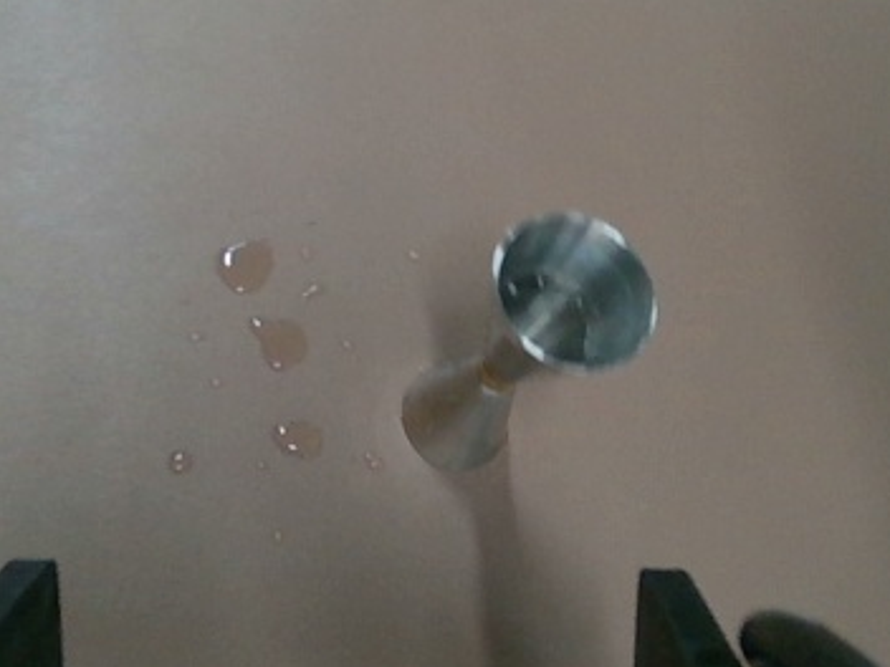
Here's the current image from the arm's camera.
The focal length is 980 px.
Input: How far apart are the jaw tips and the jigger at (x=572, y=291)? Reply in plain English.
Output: From the end effector fingertips to the jigger at (x=572, y=291) it is 0.153 meters.
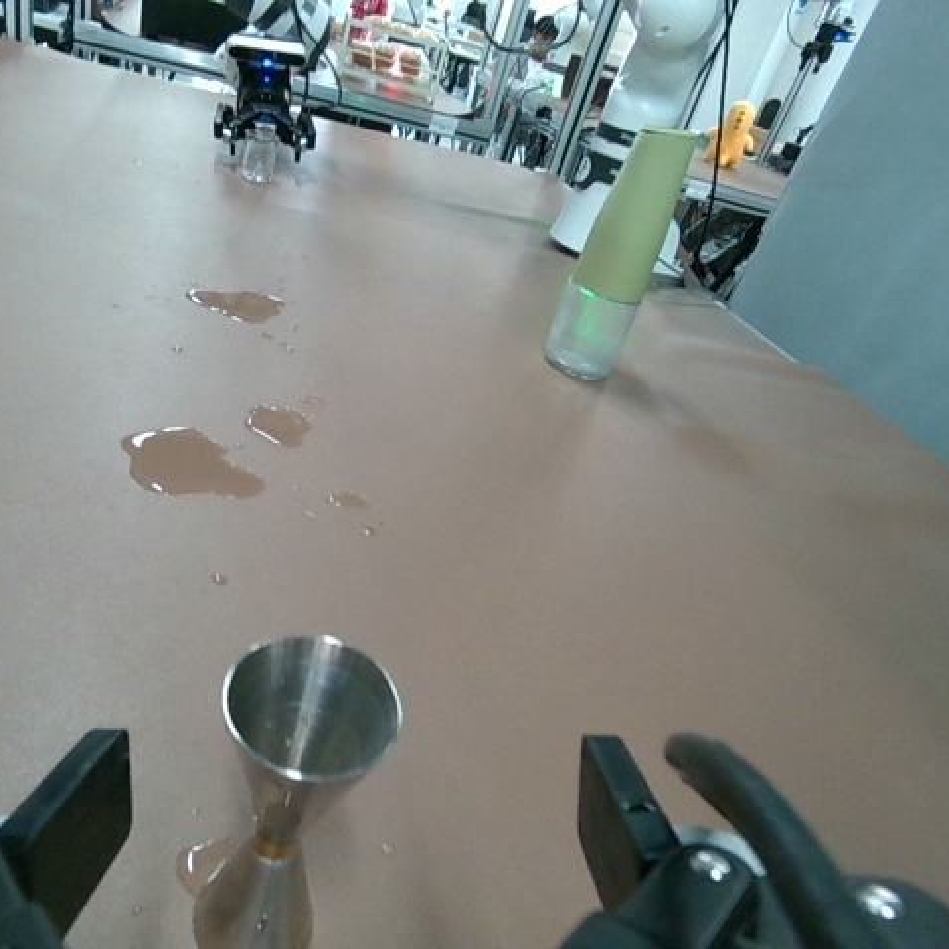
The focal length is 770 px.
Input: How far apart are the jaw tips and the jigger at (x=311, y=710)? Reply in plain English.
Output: From the end effector fingertips to the jigger at (x=311, y=710) it is 0.062 meters.
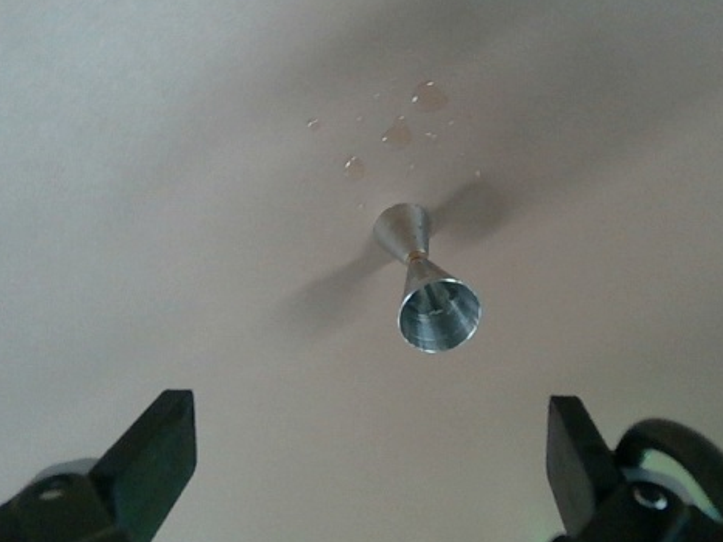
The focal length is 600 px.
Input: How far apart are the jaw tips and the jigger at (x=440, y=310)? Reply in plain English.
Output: From the end effector fingertips to the jigger at (x=440, y=310) it is 0.205 meters.
